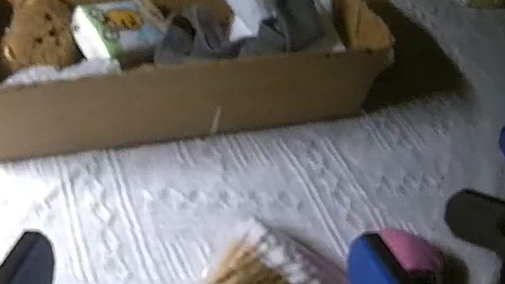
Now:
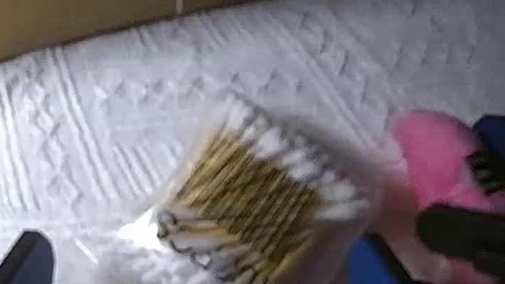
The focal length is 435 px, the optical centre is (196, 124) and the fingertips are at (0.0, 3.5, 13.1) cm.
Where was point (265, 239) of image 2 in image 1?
out of view
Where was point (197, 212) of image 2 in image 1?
out of view
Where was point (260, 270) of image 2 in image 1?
out of view
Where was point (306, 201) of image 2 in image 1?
out of view
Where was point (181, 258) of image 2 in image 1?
out of view
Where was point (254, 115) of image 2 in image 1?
[267, 234]
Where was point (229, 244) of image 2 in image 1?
out of view
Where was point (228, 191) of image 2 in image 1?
out of view
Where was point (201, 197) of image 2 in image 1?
out of view
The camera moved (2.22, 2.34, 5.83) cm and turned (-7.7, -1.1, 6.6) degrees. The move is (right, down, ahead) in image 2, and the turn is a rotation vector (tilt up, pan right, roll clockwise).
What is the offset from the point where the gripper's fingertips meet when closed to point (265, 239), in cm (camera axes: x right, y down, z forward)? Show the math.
Same point in image 1: out of view, so can't triangulate
Depth by eye ≈ 11.7 cm
Right of the camera = (x - centre x) × depth / focal length = (265 - 196) × 11.7 / 435 = 1.9 cm
Down from the camera = (y - centre y) × depth / focal length = (239 - 124) × 11.7 / 435 = 3.1 cm
Offset = (right, down, depth) - fingertips = (1.9, 3.1, 11.7) - (0.0, 3.5, 13.1) = (1.9, -0.4, -1.4) cm
Between the fingers? yes
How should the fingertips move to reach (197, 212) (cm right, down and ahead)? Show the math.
Same point in image 1: out of view, so can't triangulate
Depth by eye ≈ 12.4 cm
Right of the camera = (x - centre x) × depth / focal length = (197 - 196) × 12.4 / 435 = 0.0 cm
Down from the camera = (y - centre y) × depth / focal length = (212 - 124) × 12.4 / 435 = 2.5 cm
Offset = (right, down, depth) - fingertips = (0.0, 2.5, 12.4) - (0.0, 3.5, 13.1) = (0.0, -1.0, -0.7) cm
Between the fingers? maybe
